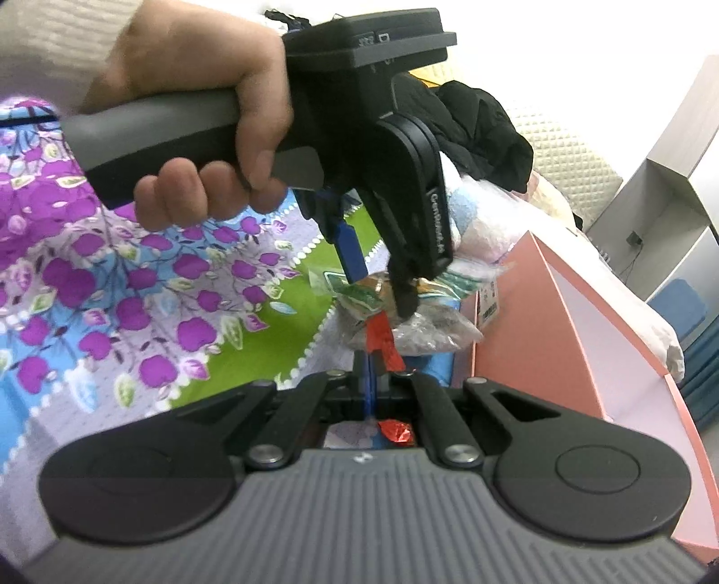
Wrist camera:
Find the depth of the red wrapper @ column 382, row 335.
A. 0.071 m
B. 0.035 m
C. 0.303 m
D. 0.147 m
D
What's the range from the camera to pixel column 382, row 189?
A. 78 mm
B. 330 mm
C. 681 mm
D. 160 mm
D
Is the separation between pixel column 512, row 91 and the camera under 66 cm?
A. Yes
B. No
B
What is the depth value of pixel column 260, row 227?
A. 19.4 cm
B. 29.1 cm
B
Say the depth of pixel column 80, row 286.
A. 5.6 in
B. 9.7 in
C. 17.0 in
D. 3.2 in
A
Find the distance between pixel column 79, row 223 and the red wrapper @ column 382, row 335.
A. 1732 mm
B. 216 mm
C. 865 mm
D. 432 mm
B
